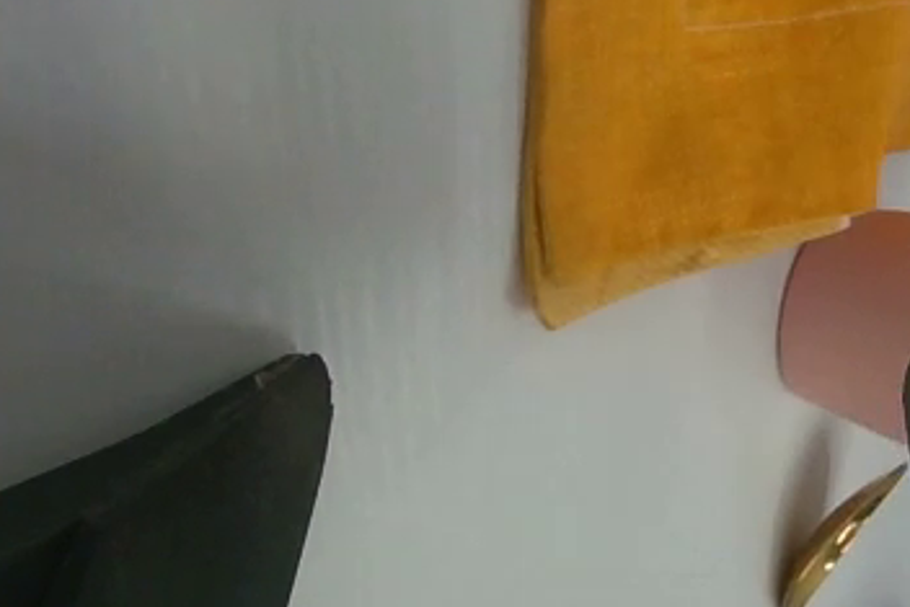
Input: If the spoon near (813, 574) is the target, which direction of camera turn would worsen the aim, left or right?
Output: Left.
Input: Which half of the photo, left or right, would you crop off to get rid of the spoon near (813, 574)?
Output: Right.
